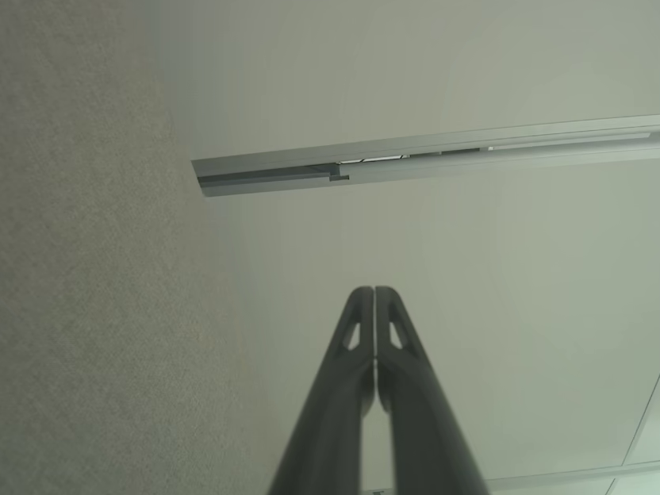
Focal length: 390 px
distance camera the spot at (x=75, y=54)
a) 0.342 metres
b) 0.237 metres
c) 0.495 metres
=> b
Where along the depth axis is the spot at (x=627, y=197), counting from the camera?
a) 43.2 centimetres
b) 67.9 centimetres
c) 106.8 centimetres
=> b
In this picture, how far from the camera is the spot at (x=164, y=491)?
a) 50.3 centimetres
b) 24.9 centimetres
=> b
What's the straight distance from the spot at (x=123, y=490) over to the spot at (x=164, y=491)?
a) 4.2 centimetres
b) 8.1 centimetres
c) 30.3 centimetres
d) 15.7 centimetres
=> a
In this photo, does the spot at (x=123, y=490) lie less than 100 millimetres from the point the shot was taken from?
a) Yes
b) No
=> b
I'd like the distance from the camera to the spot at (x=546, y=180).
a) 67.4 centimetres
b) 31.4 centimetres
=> a
